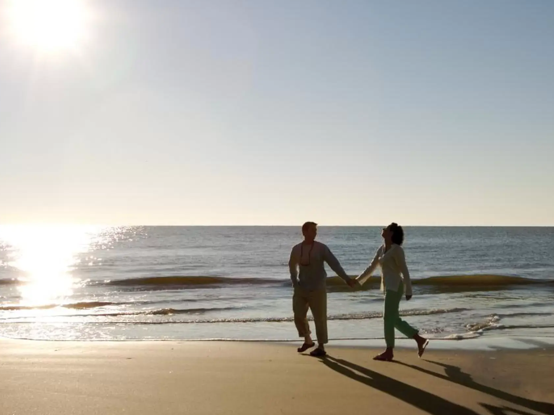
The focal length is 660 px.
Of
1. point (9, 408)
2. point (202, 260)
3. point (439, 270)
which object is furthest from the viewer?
point (202, 260)

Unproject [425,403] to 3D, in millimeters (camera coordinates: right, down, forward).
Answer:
(1437, 1897, 6334)

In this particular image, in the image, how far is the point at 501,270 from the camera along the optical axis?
39748 mm

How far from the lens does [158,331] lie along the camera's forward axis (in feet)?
44.9

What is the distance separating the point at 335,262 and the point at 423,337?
3.19 m

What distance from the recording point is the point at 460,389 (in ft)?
23.1

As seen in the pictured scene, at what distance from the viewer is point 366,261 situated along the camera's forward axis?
2031 inches

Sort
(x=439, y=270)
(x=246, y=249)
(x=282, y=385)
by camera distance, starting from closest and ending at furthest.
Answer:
(x=282, y=385) < (x=439, y=270) < (x=246, y=249)

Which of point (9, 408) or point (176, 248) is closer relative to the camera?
point (9, 408)

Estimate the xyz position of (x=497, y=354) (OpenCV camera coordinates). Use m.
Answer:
(3.27, 2.19, 9.64)

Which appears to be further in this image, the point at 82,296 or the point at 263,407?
the point at 82,296

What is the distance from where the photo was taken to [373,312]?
16578mm

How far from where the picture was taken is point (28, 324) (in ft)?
48.9

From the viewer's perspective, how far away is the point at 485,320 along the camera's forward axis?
1487 centimetres

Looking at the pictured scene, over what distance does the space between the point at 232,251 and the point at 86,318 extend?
48462 mm

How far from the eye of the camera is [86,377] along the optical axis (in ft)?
24.1

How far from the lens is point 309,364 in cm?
866

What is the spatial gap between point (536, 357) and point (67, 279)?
2816cm

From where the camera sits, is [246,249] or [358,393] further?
[246,249]

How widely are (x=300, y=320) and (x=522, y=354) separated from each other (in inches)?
131

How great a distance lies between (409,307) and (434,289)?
6004 mm

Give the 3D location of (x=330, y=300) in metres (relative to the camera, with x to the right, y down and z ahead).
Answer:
(1.67, 2.87, 20.32)

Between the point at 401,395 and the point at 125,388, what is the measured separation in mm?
2785
